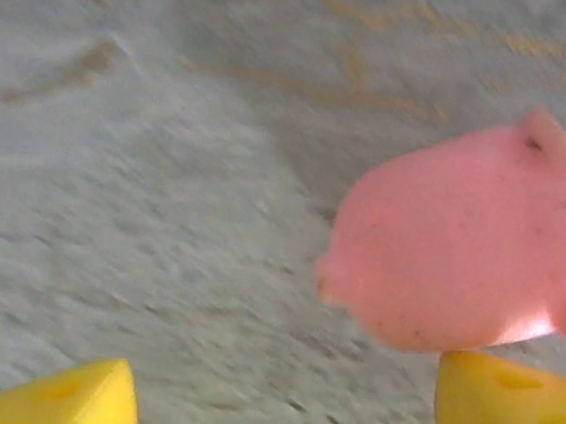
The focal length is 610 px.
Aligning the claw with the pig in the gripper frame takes 0.027 meters right and 0.026 meters up.
